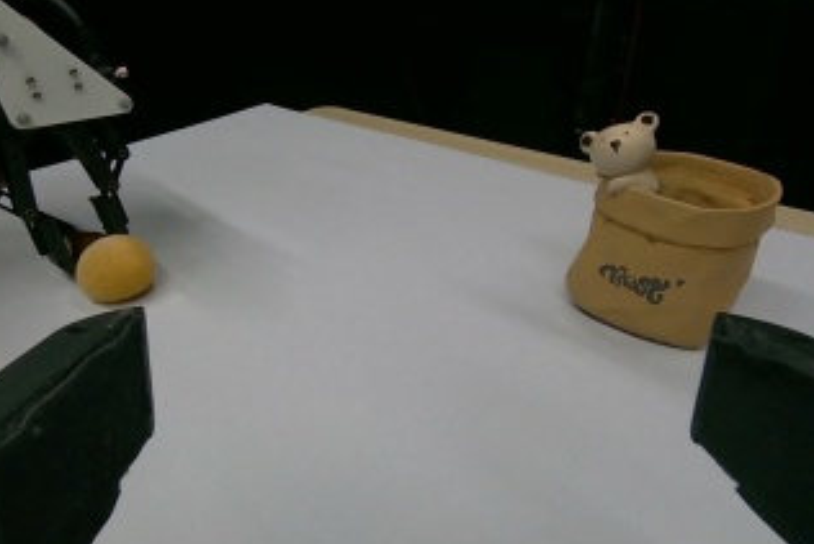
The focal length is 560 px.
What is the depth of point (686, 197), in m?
0.295
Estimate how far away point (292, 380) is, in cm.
27.3
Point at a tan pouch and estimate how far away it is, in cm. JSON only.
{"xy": [673, 248], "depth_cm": 25.3}
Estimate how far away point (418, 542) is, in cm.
19.7
